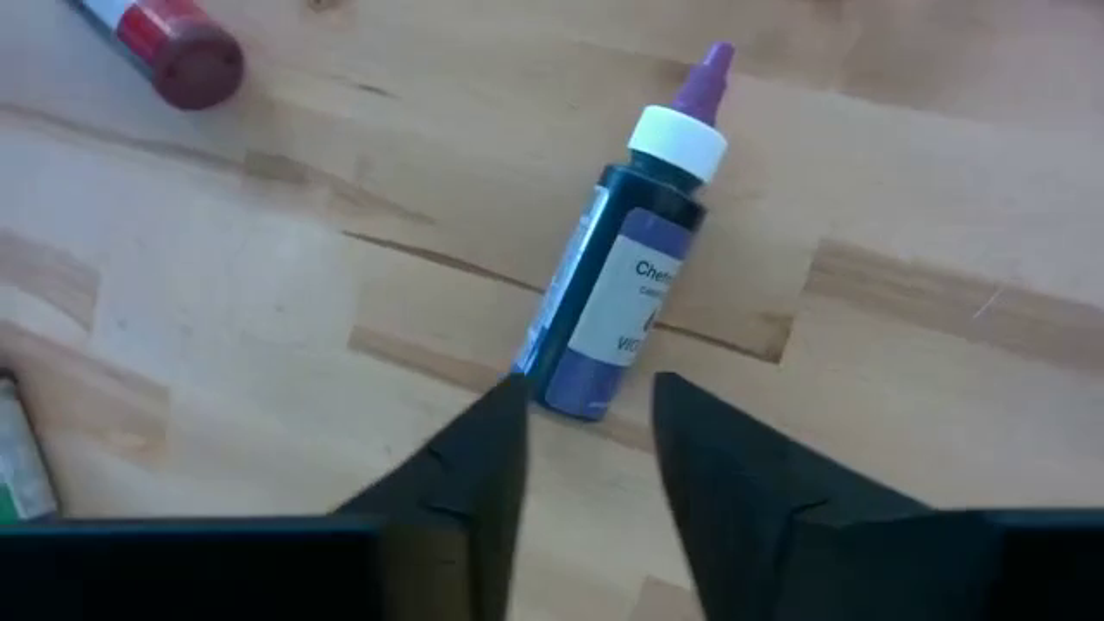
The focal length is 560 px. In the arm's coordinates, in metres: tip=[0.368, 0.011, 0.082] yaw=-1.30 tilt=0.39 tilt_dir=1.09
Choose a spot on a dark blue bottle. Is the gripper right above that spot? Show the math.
Dark blue bottle: pixel (616, 309)
Where the gripper would land: (646, 343)
Error right in the image: about -0.007 m
Error up in the image: about 0.011 m
Image right, in the arm's axes = (cos(yaw), sin(yaw)) = (cos(-1.30), sin(-1.30)) = (0.267, -0.964)
Image up, in the arm's axes = (-sin(yaw), cos(yaw)) = (0.964, 0.267)
Move = error right * image right + error up * image up = -0.007 * (0.267, -0.964) + 0.011 * (0.964, 0.267) = (0.009, 0.010) m
New position = tip + move = (0.368, 0.011) + (0.009, 0.010) = (0.377, 0.021) m
Distance to move = sqrt(0.009^2 + 0.010^2) = 0.013 m
Lined up (within 0.02 m)? 0.013 < 0.02, so yes
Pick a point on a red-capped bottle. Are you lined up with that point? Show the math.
Red-capped bottle: pixel (164, 35)
Where the gripper would land: (646, 343)
Error right in the image: about -0.171 m
Error up in the image: about 0.107 m
Image right, in the arm's axes = (cos(yaw), sin(yaw)) = (cos(-1.30), sin(-1.30)) = (0.267, -0.964)
Image up, in the arm's axes = (-sin(yaw), cos(yaw)) = (0.964, 0.267)
Move = error right * image right + error up * image up = -0.171 * (0.267, -0.964) + 0.107 * (0.964, 0.267) = (0.057, 0.193) m
New position = tip + move = (0.368, 0.011) + (0.057, 0.193) = (0.425, 0.204) m
Distance to move = sqrt(0.057^2 + 0.193^2) = 0.201 m
Lined up (within 0.02 m)? 0.201 >= 0.02, so no
